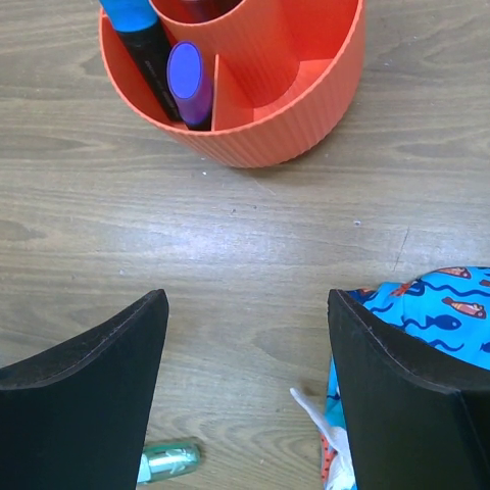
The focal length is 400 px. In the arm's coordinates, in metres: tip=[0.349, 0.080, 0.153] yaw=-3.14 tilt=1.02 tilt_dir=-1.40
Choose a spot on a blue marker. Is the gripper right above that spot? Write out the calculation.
Blue marker: at (133, 17)
Spot straight below the gripper: (306, 299)
Gap right in the picture: about -0.070 m
Gap up in the picture: about 0.148 m
Picture right, in the arm's axes = (cos(yaw), sin(yaw)) = (cos(-3.14), sin(-3.14)) = (-1.000, -0.002)
Picture up, in the arm's axes = (-sin(yaw), cos(yaw)) = (0.002, -1.000)
Move = gap right * picture right + gap up * picture up = -0.070 * (-1.000, -0.002) + 0.148 * (0.002, -1.000) = (0.070, -0.148) m
Goal = tip + move = (0.349, 0.080) + (0.070, -0.148) = (0.419, -0.068) m
Length of the move = sqrt(0.070^2 + (-0.148)^2) = 0.164 m
Lined up (within 0.02 m)? 0.164 >= 0.02, so no
